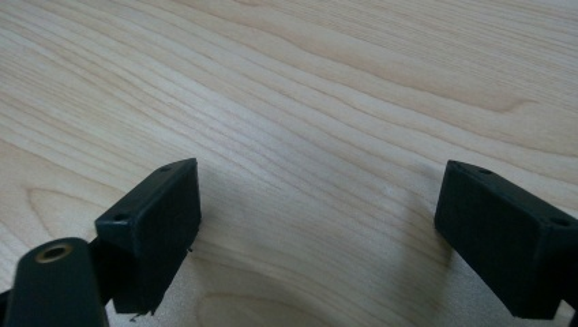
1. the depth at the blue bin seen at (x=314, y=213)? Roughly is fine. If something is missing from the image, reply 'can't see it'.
can't see it
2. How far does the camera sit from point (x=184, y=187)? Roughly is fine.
80 millimeters.
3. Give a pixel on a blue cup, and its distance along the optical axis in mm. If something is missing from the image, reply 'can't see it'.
can't see it
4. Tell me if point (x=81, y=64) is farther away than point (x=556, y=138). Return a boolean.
True
